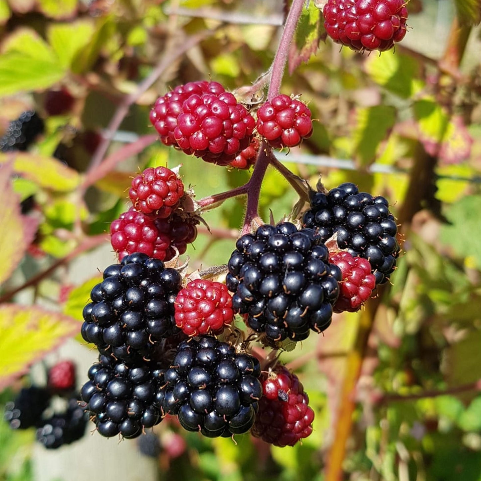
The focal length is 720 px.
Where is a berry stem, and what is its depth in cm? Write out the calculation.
Location: (256, 187)
Opposite edges: (243, 234), (265, 142)
Size in pixels = √((265 − 243)² + (234 − 142)²) = 95 px
Actual size ≈ 2.0 cm
Depth = focal length × actual size ÷ size in pixels = 720 × 2.0 ÷ 95 = 15.2 cm
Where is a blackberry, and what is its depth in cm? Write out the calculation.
Location: (283, 282)
Opposite edges: (257, 230), (309, 333)
Size in pixels = √((309 − 257)² + (333 − 230)²) = 115 px
Actual size ≈ 2.1 cm
Depth = focal length × actual size ÷ size in pixels = 720 × 2.1 ÷ 115 = 13.1 cm
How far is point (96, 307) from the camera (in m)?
0.142
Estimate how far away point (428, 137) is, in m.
0.206
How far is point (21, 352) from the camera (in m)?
0.184
